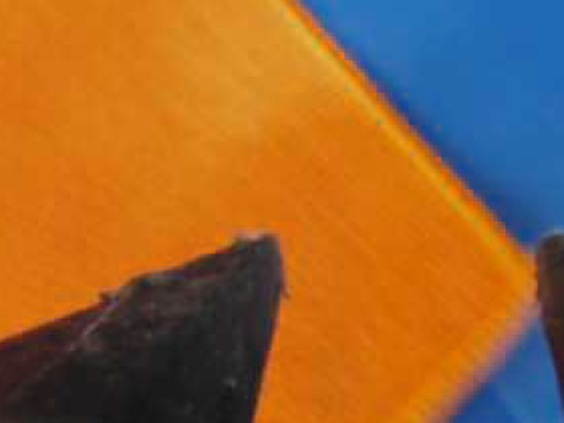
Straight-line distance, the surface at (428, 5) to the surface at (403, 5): 0.5 centimeters.
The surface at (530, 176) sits 27.5 centimeters from the camera.
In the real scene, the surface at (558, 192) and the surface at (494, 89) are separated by 2.8 centimeters, point to point.
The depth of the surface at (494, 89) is 28.3 centimeters.
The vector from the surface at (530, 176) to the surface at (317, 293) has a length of 5.2 centimeters.
